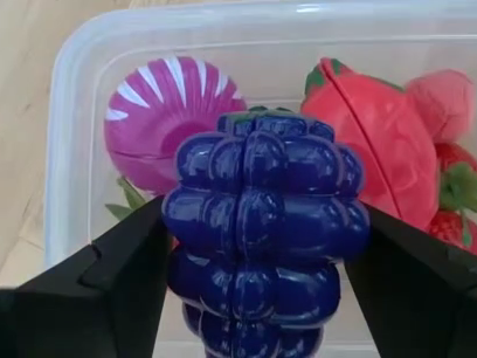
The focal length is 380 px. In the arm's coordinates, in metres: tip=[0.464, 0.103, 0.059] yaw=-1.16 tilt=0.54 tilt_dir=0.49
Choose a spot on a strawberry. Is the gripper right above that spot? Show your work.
Strawberry: pixel (457, 190)
Going straight down, the gripper lands at: (261, 217)
Error right in the image ≈ 0.075 m
Error up in the image ≈ 0.010 m
Image right, in the arm's axes = (cos(yaw), sin(yaw)) = (cos(-1.16), sin(-1.16)) = (0.399, -0.917)
Image up, in the arm's axes = (-sin(yaw), cos(yaw)) = (0.917, 0.399)
Move = error right * image right + error up * image up = 0.075 * (0.399, -0.917) + 0.010 * (0.917, 0.399) = (0.039, -0.065) m
Target = tip + move = (0.464, 0.103) + (0.039, -0.065) = (0.503, 0.038) m
Length of the move = sqrt(0.039^2 + (-0.065)^2) = 0.076 m
Lined up (within 0.02 m)? 0.076 >= 0.02, so no
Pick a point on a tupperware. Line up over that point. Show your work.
Tupperware: pixel (83, 54)
Going straight down, the gripper lands at: (261, 217)
Error right in the image ≈ -0.060 m
Error up in the image ≈ 0.055 m
Image right, in the arm's axes = (cos(yaw), sin(yaw)) = (cos(-1.16), sin(-1.16)) = (0.399, -0.917)
Image up, in the arm's axes = (-sin(yaw), cos(yaw)) = (0.917, 0.399)
Move = error right * image right + error up * image up = -0.060 * (0.399, -0.917) + 0.055 * (0.917, 0.399) = (0.026, 0.077) m
Target = tip + move = (0.464, 0.103) + (0.026, 0.077) = (0.490, 0.180) m
Length of the move = sqrt(0.026^2 + 0.077^2) = 0.081 m
Lined up before the move (within 0.02 m)? 0.081 >= 0.02, so no
